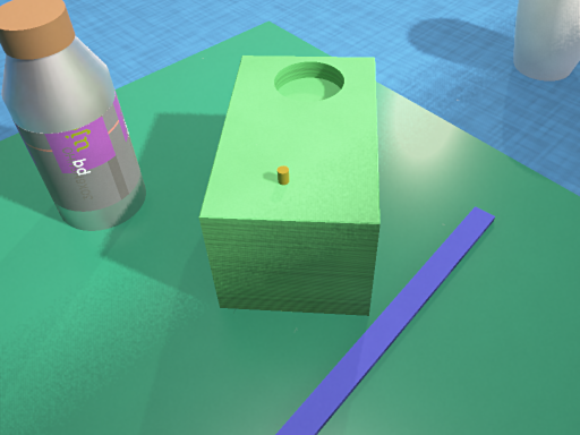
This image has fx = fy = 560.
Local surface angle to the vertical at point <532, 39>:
9°
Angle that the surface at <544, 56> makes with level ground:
79°
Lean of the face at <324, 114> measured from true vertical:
90°
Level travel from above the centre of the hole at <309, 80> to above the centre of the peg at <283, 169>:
7.1 centimeters
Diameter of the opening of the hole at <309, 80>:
3.4 centimeters
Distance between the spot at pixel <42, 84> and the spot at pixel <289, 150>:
10.7 centimeters
